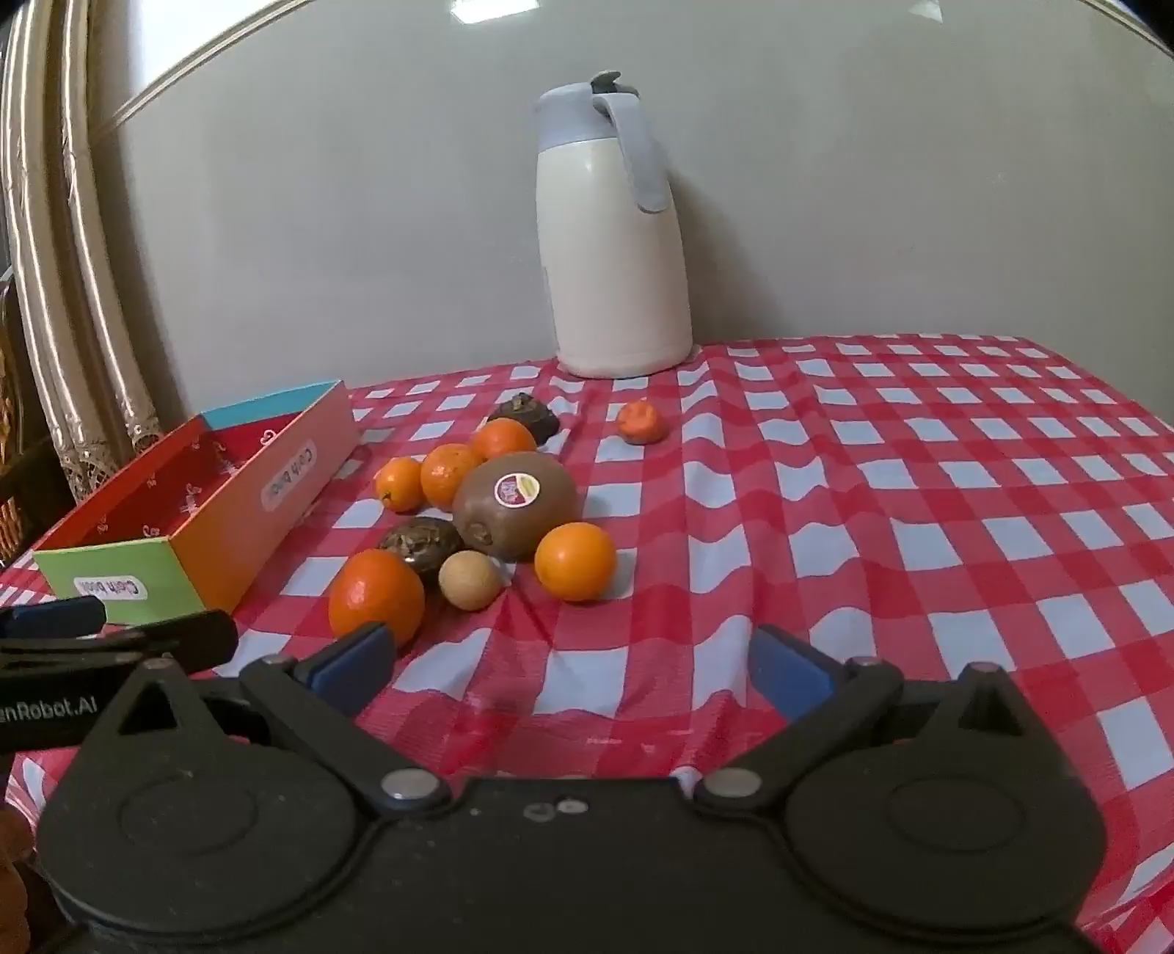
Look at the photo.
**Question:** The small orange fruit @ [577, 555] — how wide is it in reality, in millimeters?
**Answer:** 31mm.

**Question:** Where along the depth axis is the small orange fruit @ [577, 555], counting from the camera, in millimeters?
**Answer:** 204mm.

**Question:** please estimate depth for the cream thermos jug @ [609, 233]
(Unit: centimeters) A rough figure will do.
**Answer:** 39cm.

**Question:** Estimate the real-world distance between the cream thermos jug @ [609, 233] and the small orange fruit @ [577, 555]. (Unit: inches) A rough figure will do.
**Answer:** 12in.

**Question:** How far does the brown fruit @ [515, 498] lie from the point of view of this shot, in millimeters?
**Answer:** 228mm.

